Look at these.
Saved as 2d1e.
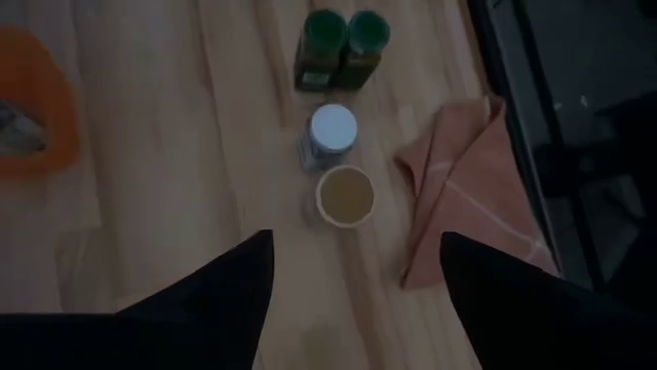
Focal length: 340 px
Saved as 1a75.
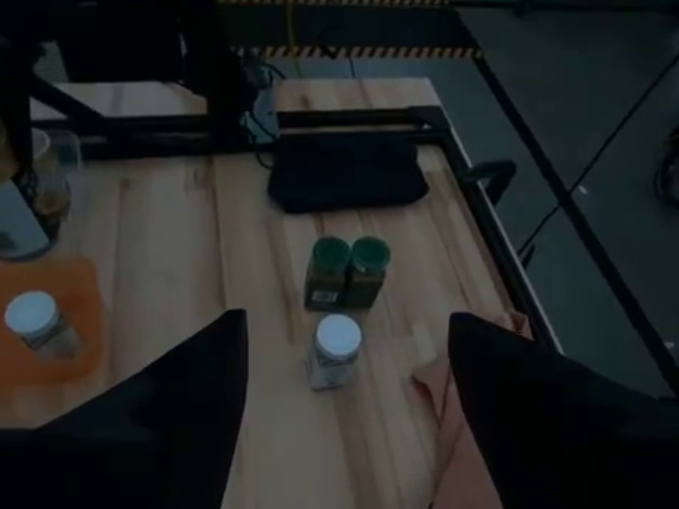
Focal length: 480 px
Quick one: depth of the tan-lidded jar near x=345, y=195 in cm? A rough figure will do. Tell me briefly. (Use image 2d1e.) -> From where the picture was taken, the tan-lidded jar near x=345, y=195 is about 31 centimeters away.
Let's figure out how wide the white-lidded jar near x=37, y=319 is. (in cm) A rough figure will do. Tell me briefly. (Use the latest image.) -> To fit around the white-lidded jar near x=37, y=319, the fingers should spread 4 centimeters.
